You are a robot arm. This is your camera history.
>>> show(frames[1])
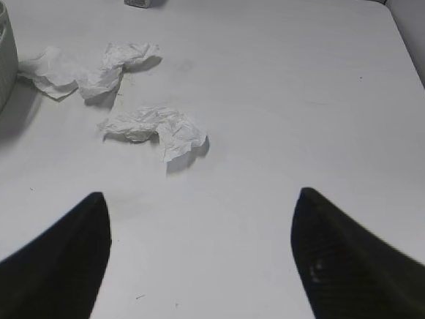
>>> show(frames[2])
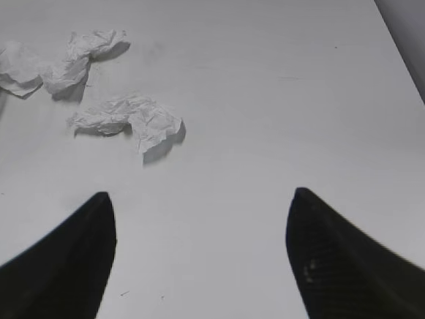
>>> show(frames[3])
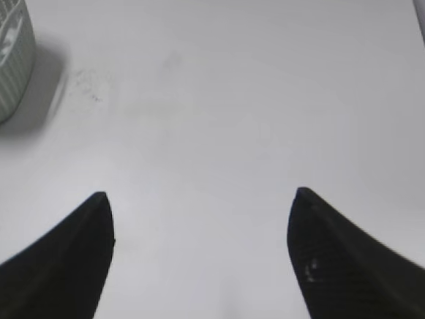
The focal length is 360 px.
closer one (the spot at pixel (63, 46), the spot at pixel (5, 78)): The spot at pixel (5, 78).
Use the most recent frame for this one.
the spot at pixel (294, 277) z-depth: 331 mm.
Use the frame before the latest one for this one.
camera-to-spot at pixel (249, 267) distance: 311 mm.
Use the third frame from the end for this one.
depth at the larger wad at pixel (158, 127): 393 mm.
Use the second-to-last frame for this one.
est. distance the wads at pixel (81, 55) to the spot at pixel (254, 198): 280 mm.
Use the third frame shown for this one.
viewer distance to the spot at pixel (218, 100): 411 mm.
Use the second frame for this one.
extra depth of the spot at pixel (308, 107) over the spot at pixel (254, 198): 67 mm.
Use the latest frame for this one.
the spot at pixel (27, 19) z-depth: 362 mm.
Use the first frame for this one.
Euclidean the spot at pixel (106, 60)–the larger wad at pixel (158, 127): 154 mm.
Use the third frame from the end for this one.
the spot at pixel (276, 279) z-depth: 317 mm.
